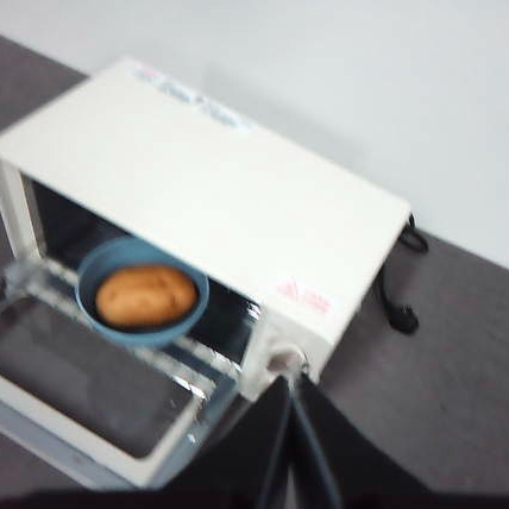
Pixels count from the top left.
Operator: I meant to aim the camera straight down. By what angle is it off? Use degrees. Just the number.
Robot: 40
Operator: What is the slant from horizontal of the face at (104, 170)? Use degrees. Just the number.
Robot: 1
